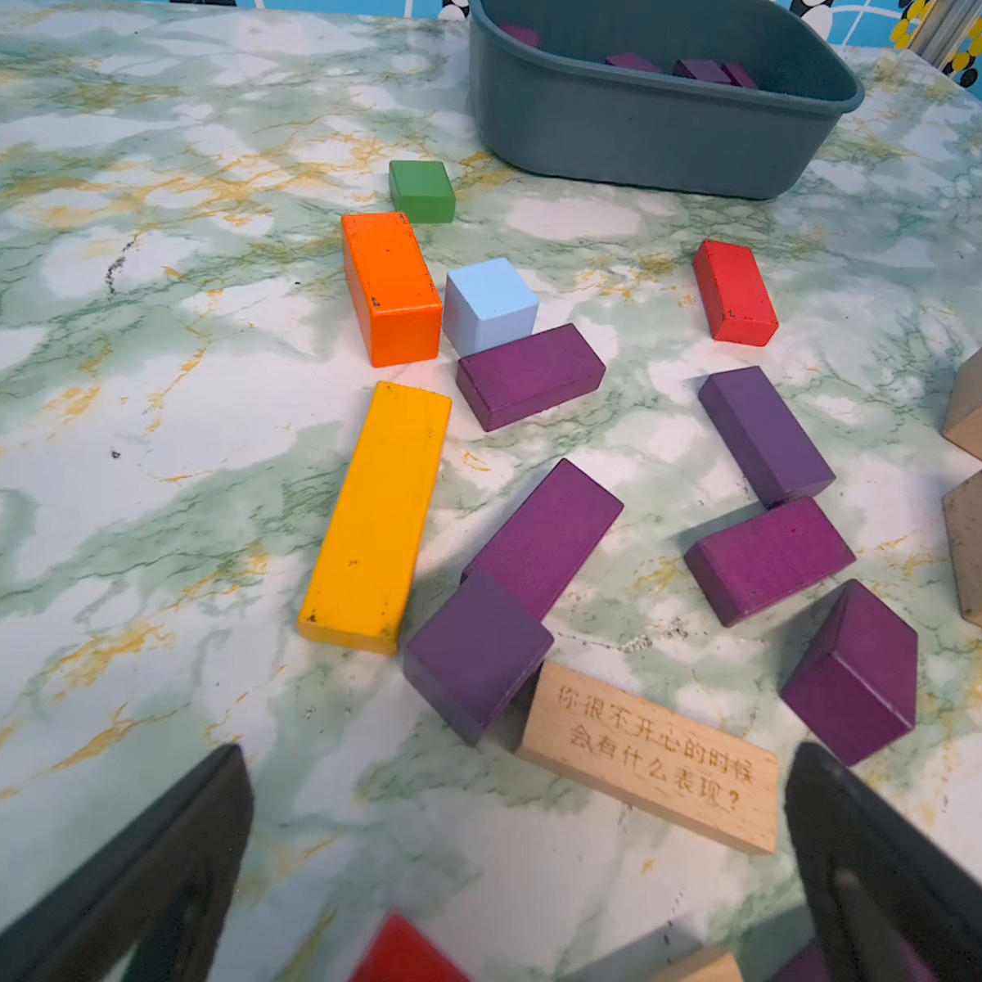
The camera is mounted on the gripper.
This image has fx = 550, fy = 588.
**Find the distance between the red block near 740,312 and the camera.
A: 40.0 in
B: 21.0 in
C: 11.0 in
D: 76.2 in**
C

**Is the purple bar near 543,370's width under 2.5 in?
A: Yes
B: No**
A

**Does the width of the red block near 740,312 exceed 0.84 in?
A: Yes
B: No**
A

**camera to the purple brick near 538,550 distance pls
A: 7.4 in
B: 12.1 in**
A

